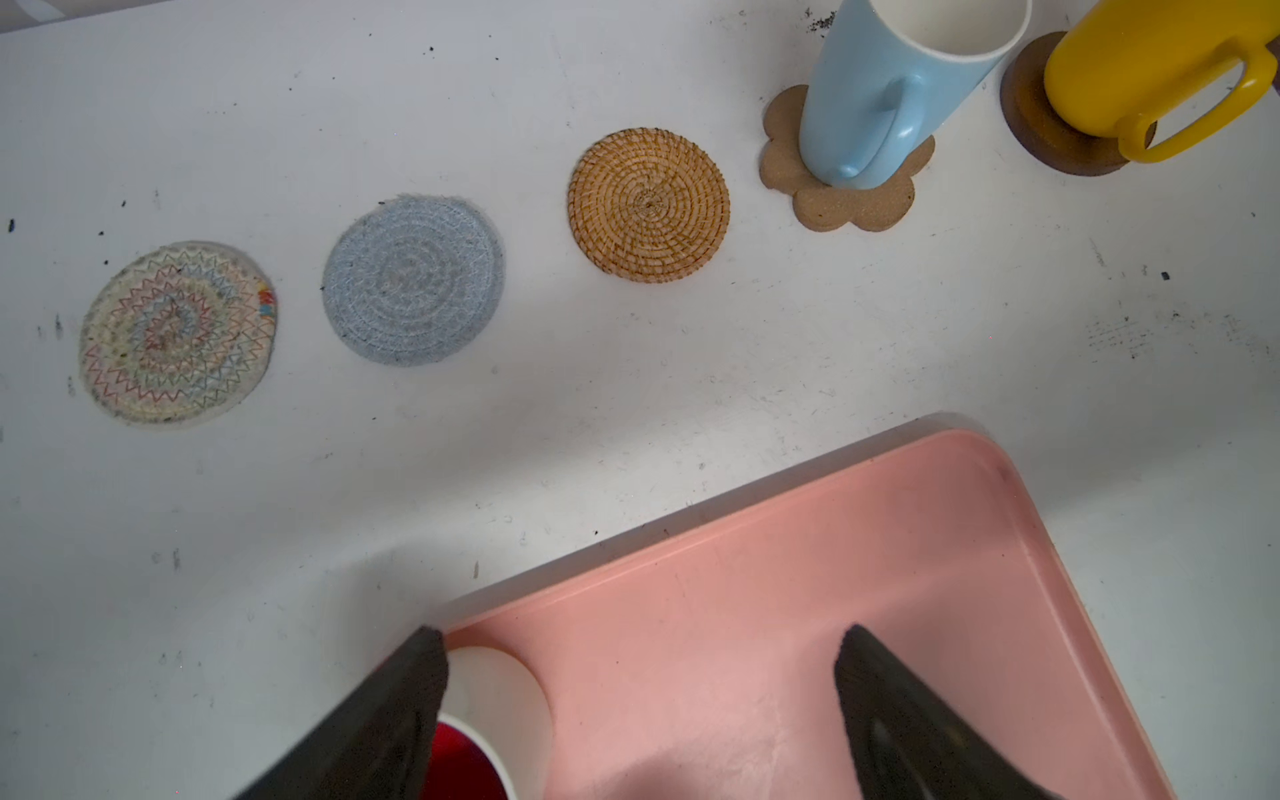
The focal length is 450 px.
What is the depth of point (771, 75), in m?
0.332
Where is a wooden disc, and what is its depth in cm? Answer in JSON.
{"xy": [647, 187], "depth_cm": 29.9}
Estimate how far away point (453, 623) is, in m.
0.238
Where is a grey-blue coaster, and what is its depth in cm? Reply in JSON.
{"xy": [411, 290], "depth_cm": 27.4}
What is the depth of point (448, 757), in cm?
21.9
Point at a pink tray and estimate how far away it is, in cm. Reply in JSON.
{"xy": [677, 651], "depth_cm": 24.1}
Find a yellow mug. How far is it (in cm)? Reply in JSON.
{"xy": [1144, 51], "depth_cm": 26.5}
